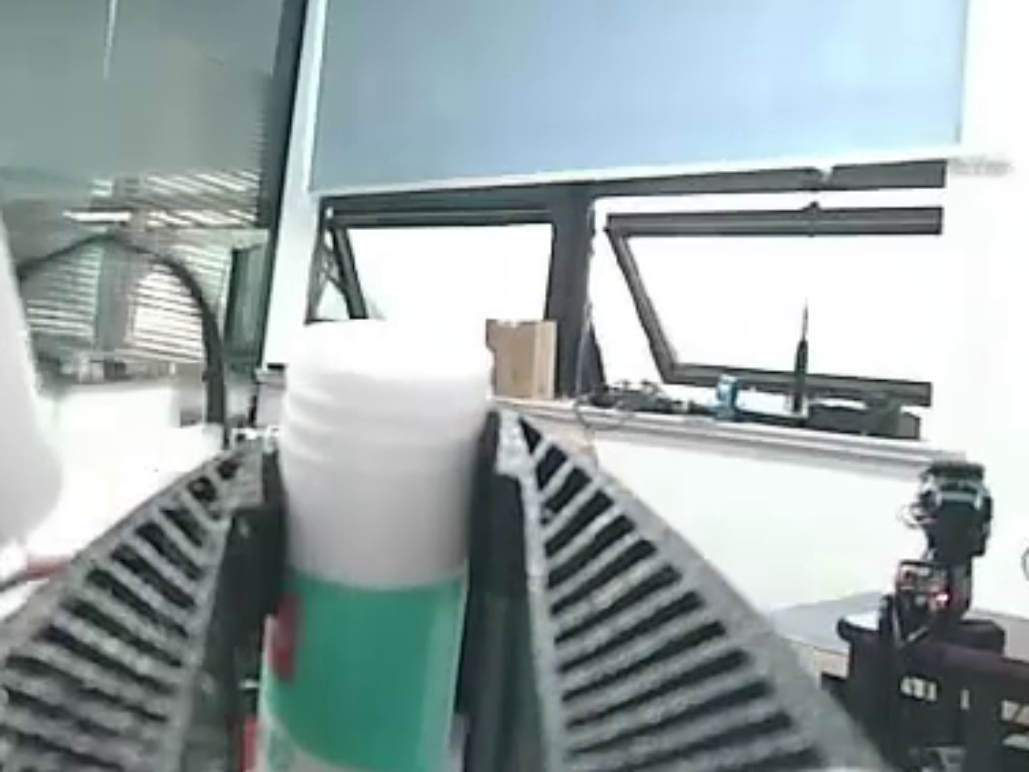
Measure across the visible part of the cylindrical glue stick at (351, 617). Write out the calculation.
Real span ~ 1.9 cm
Opposite edges: (279, 611), (461, 627)
Span in the image = sqrt((461 - 279)**2 + (627 - 611)**2) = 183 px
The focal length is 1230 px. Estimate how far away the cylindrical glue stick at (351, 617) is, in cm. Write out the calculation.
Distance = focal length * real span / span in the image = 1230 * 1.9 / 183 = 12.8 cm
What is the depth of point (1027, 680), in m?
1.127
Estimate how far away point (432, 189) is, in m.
3.053
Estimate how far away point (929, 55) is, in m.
2.219
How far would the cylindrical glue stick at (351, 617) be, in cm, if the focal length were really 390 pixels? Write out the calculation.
Distance = focal length * real span / span in the image = 390 * 1.9 / 183 = 4.0 cm
